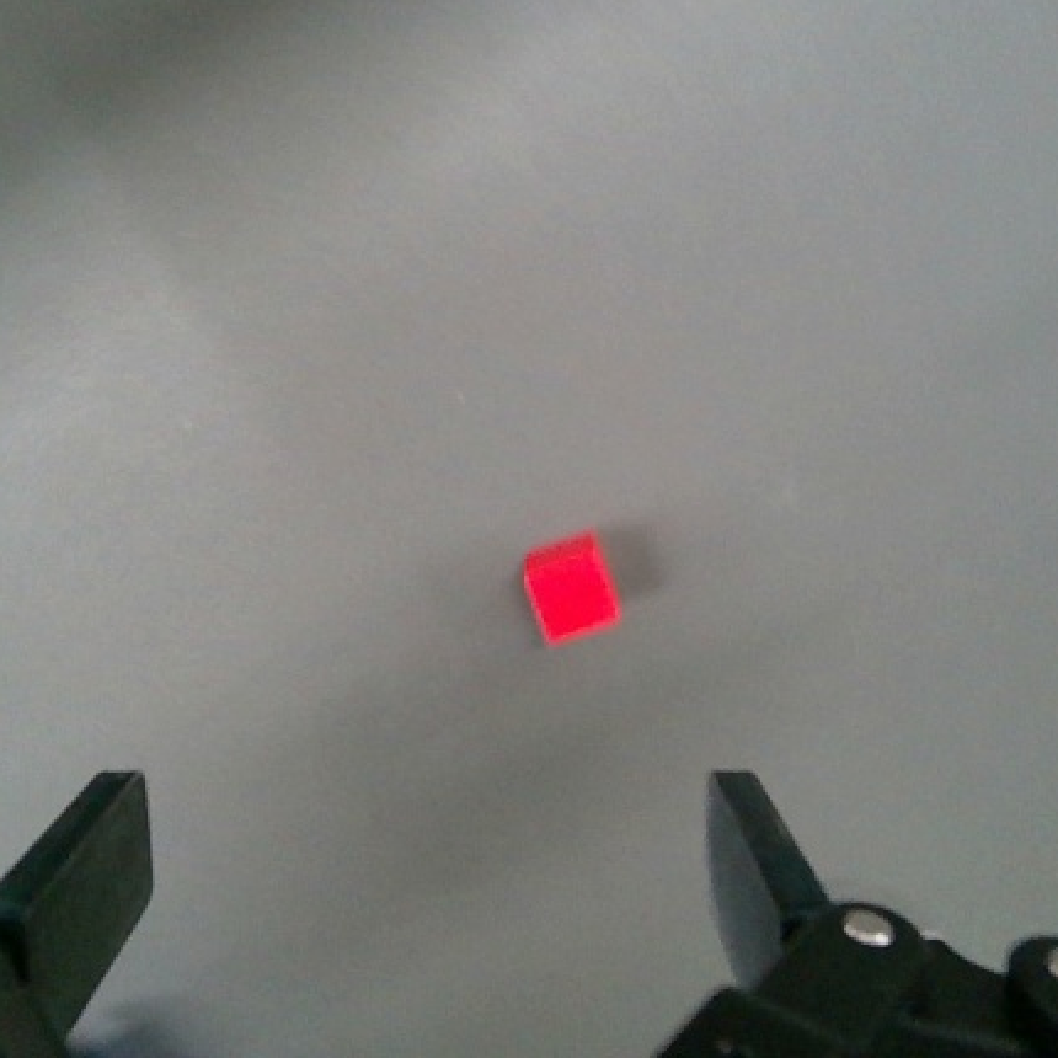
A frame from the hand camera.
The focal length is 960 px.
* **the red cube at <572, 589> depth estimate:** 17 in
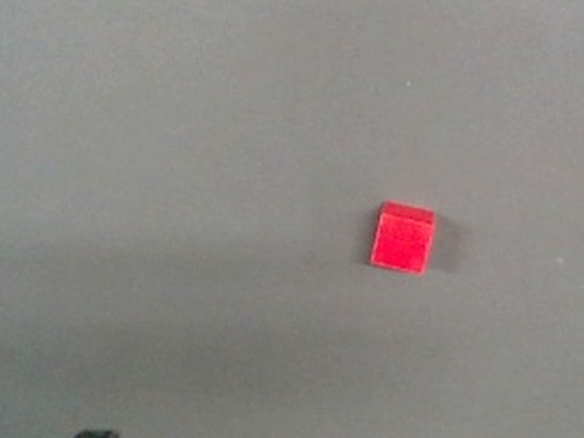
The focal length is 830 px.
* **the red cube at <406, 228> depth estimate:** 22 in
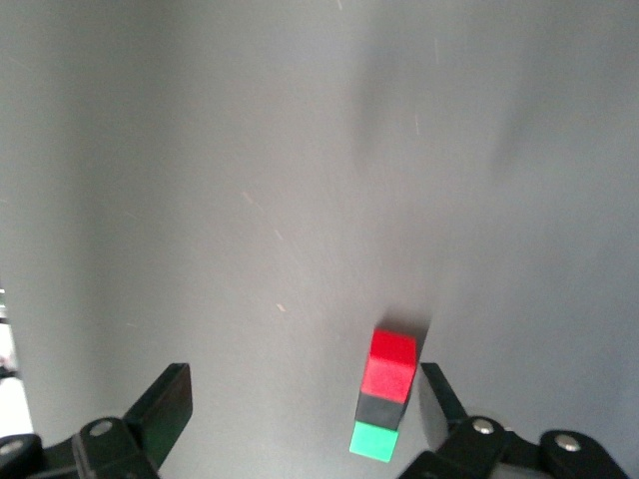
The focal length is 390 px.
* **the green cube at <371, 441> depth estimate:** 12 in
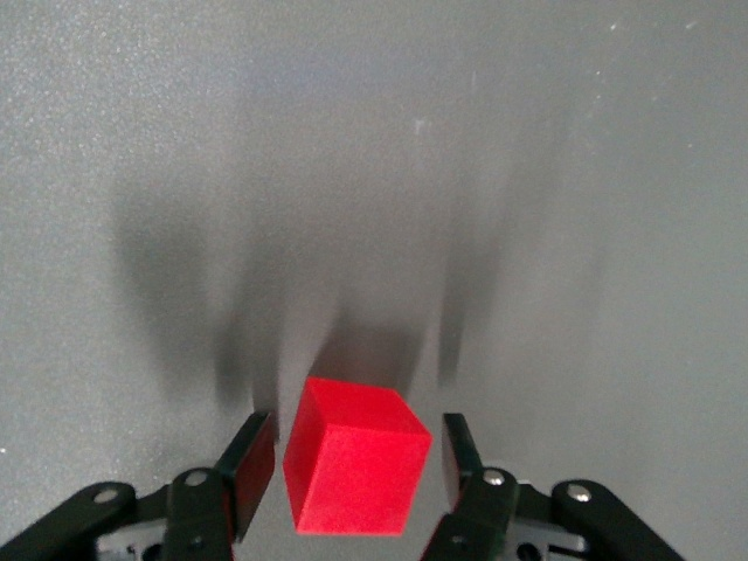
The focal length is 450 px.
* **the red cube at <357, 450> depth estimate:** 5 in
